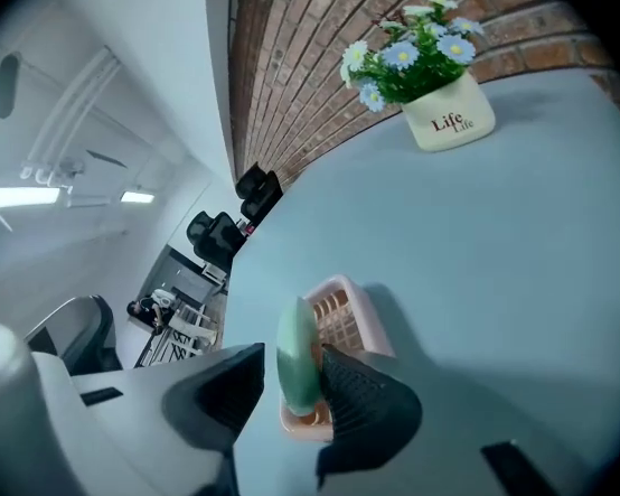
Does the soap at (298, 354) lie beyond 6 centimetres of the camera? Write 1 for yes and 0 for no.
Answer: 1
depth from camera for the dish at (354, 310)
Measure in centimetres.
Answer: Depth: 12.2 centimetres.
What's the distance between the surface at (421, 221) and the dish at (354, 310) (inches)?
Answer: Roughly 4.7 inches.
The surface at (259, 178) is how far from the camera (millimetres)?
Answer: 1280 millimetres or so.
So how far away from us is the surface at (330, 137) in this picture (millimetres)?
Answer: The surface at (330, 137) sits about 739 millimetres away.
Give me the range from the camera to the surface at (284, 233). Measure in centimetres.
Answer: Approximately 49.2 centimetres.
